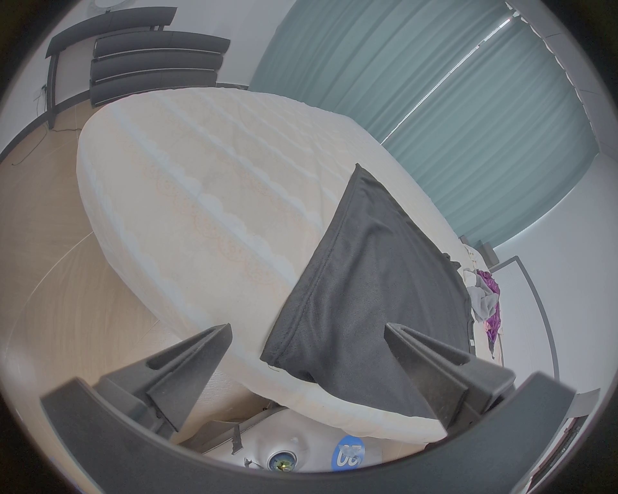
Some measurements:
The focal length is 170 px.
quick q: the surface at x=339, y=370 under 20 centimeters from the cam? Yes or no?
Yes
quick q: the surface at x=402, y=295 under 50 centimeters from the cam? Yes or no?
Yes
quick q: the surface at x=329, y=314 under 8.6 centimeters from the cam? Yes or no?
No
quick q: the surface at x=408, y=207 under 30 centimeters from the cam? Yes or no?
No
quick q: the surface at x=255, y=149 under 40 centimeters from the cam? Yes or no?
Yes
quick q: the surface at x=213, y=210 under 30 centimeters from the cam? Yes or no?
Yes
